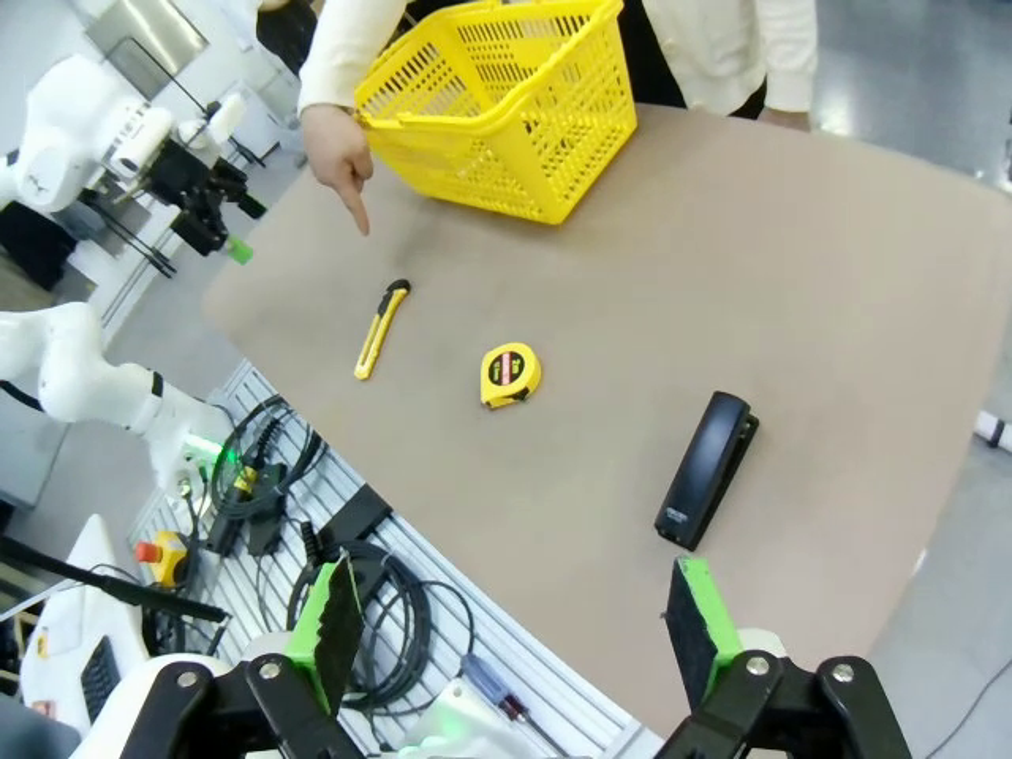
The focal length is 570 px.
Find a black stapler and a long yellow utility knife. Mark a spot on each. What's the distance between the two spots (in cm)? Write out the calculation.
Black stapler: at (706, 468), depth ≈ 39.0 cm
Long yellow utility knife: at (380, 329), depth ≈ 68.7 cm
Gap across the image ≈ 32.4 cm
Depth gap = 68.7 − 39.0 = 29.7 cm
Distance = √(gap across the image² + depth gap²) = √(32.4² + 29.7²) = 44.0 cm
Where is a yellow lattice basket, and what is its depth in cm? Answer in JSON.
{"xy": [506, 103], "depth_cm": 46.9}
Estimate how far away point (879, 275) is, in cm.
43.1
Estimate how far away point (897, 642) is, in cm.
94.2
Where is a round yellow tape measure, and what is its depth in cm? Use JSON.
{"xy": [509, 373], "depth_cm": 54.4}
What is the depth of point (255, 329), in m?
0.856
